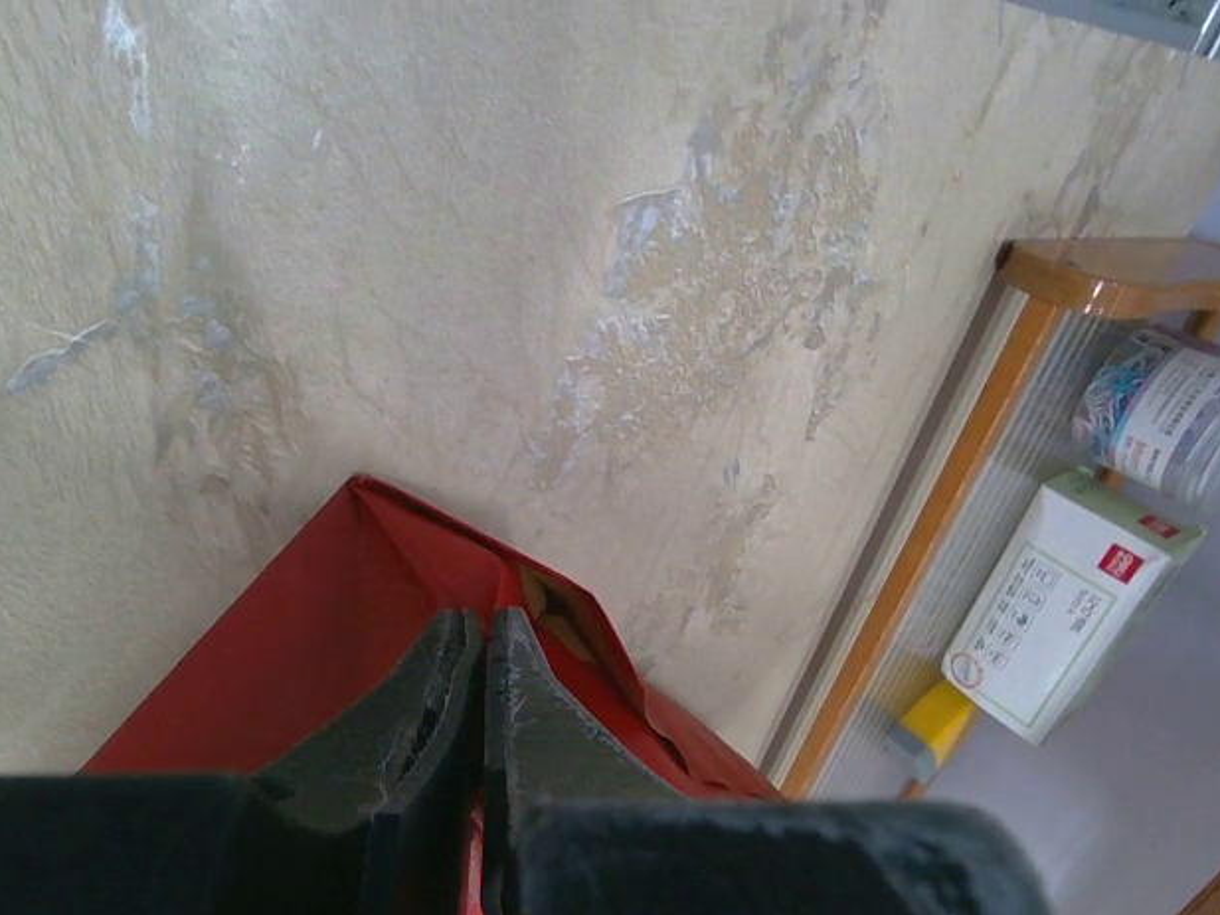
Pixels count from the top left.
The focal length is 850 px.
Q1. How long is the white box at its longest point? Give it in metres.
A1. 0.114

